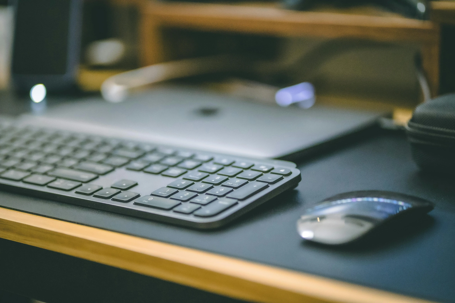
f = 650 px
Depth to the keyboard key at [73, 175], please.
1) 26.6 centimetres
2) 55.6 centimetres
2)

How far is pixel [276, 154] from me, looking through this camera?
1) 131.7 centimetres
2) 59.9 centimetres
2)

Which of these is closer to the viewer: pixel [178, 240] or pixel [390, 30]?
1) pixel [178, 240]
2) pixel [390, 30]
1)

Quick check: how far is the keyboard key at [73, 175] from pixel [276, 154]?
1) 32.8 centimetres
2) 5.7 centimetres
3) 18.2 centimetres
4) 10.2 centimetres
3)

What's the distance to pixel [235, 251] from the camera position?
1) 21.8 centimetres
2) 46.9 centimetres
2)

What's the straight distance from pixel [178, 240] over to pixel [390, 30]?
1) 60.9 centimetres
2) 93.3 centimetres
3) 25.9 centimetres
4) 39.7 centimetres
4)

